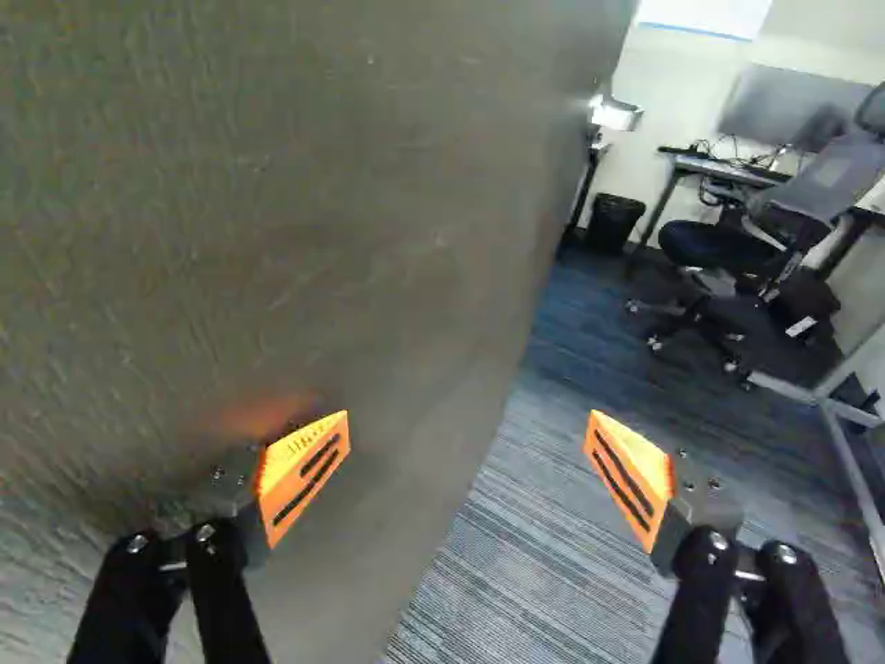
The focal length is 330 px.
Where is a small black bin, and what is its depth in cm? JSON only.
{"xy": [611, 223], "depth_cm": 251.9}
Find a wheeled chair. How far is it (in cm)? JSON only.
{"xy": [705, 248], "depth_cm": 150.4}
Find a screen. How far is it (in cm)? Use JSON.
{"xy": [781, 109], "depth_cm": 185.2}
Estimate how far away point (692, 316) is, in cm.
182.3
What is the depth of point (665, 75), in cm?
209.9
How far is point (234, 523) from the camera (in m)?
0.108
